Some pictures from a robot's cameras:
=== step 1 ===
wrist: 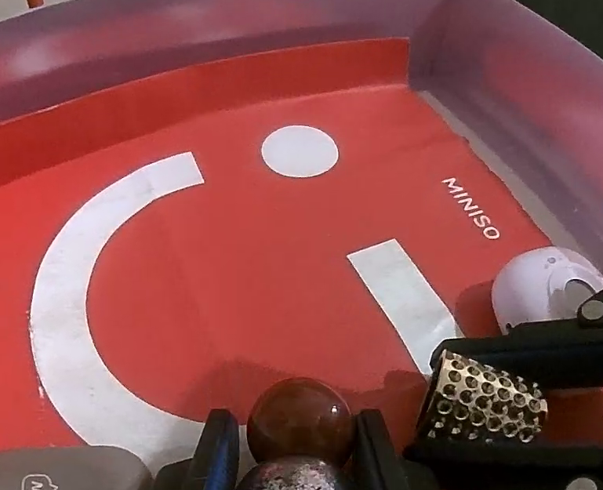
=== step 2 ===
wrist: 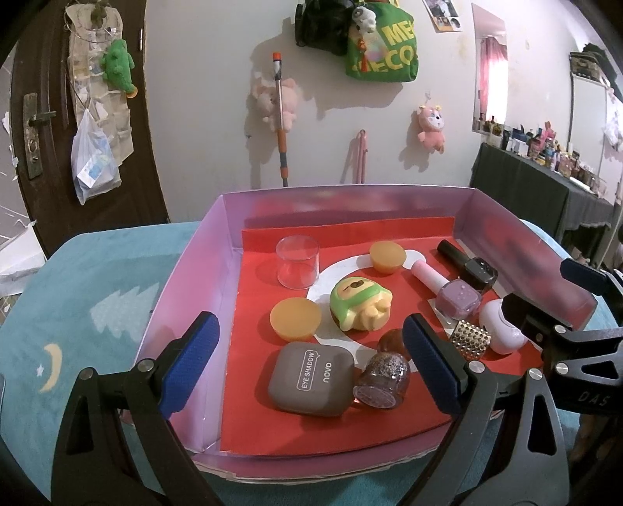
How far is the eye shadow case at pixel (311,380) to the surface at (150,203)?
49.1 in
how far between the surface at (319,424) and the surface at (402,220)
8.7 in
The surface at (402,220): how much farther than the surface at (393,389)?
5.9 in
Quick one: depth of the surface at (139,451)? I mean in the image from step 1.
4.6 in
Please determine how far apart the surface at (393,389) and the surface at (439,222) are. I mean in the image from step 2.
8.6 in
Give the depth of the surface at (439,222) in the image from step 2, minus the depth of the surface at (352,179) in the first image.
2.6 in
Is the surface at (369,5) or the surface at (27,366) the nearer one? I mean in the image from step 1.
The surface at (27,366)
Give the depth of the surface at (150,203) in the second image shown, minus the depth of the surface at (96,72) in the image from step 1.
33.0 in
